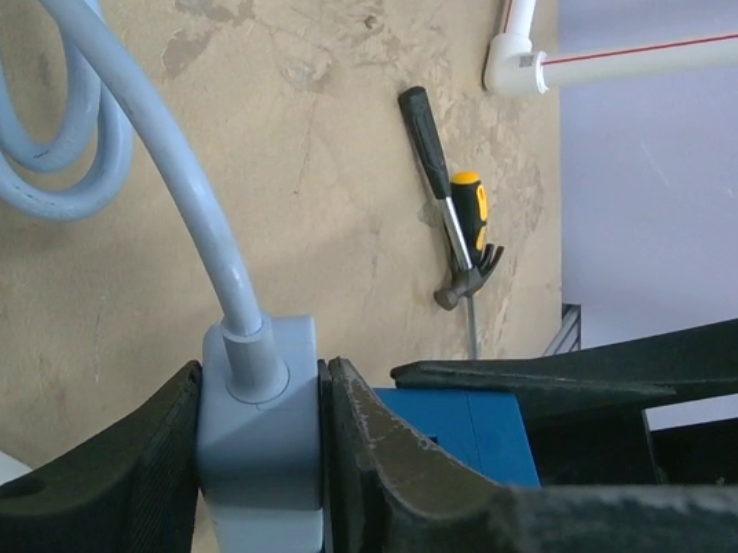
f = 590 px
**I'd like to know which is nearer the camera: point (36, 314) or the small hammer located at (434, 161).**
point (36, 314)

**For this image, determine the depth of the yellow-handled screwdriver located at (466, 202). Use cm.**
44.8

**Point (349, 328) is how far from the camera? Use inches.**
14.4

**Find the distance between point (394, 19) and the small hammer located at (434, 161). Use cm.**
9.6

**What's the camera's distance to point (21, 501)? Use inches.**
2.4

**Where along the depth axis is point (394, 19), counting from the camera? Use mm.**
382

